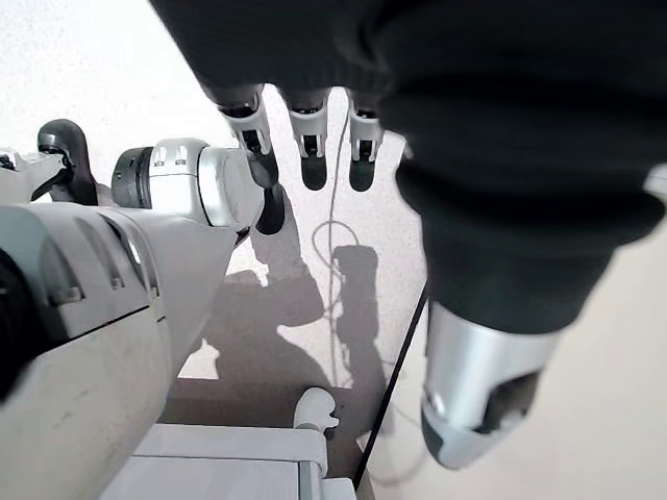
> Looking from the camera, how much further away is the spot at (320, 295) than the spot at (165, 126)?
approx. 15.0 cm
> Estimate depth: the spot at (314, 280).
approx. 71.1 cm
> Based on this photo, what's the distance between the spot at (291, 332) and the spot at (383, 240)?
approx. 30.0 cm
